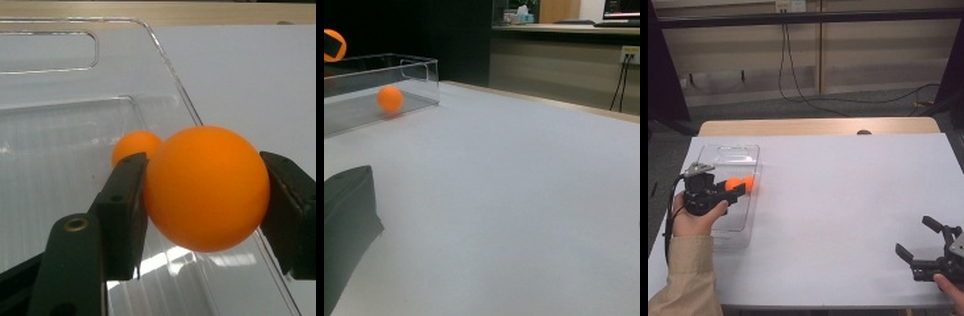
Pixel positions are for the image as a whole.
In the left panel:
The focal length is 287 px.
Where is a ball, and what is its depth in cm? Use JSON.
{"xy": [206, 189], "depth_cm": 7.0}
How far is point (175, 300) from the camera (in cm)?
17.7
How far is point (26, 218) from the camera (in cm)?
18.7
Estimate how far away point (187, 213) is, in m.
0.072
